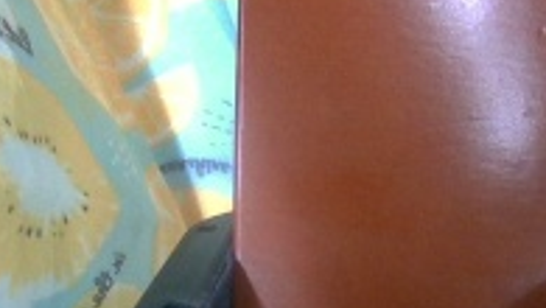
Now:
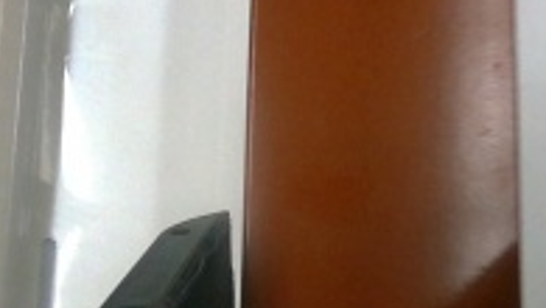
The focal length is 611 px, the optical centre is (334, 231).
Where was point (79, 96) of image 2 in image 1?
out of view
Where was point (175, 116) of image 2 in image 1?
out of view
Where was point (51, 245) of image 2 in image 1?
out of view
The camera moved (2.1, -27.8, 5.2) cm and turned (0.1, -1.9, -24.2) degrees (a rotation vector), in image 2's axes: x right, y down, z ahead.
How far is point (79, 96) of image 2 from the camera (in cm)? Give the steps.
Same point in image 1: out of view, so can't triangulate
Depth ~ 15.5 cm
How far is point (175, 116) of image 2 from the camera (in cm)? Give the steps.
Same point in image 1: out of view, so can't triangulate
Depth ~ 15.8 cm
